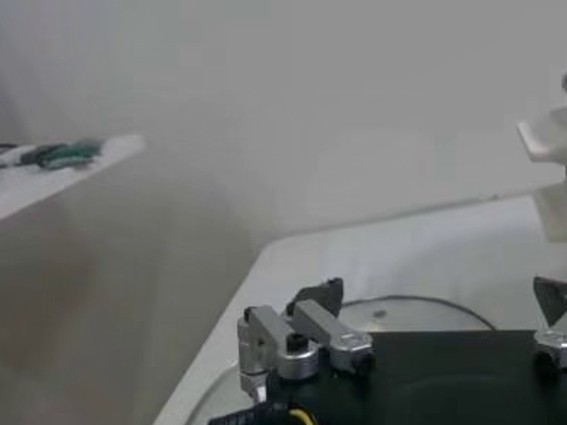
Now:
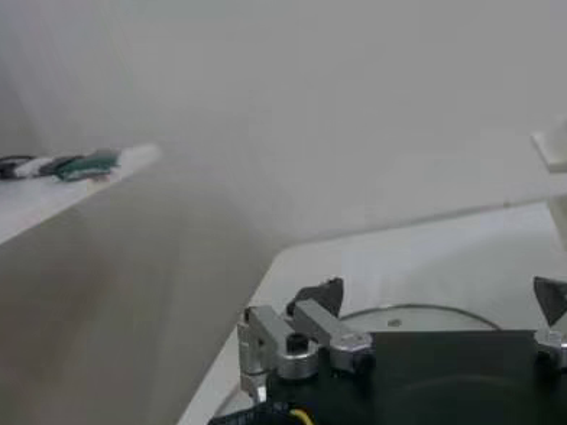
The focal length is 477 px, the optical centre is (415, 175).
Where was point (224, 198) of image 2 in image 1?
[211, 189]
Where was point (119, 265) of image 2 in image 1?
[104, 256]
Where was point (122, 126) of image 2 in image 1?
[106, 115]
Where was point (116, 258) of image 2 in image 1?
[101, 249]
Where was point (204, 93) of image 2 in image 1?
[190, 82]
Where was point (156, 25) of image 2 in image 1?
[141, 13]
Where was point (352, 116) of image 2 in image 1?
[340, 107]
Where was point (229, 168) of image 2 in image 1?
[215, 159]
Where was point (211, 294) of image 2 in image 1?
[198, 286]
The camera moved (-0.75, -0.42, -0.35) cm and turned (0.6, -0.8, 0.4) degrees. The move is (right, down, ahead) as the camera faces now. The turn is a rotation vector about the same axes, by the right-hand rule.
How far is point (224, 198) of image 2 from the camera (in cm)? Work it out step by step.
In image 1: (211, 189)
Lens distortion: small
Without the rotation = (211, 189) rotated by (-0.6, 0.8, -0.4) degrees = (219, 195)
Disparity in x = 219 - 224 = -5 px, too small to triangulate
Depth by eye: about 72.3 cm
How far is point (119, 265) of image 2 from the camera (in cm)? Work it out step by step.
In image 1: (104, 256)
Lens distortion: small
Without the rotation = (104, 256) rotated by (-0.6, 0.8, -0.4) degrees = (113, 263)
Disparity in x = 113 - 119 = -6 px, too small to triangulate
Depth by eye: about 76.0 cm
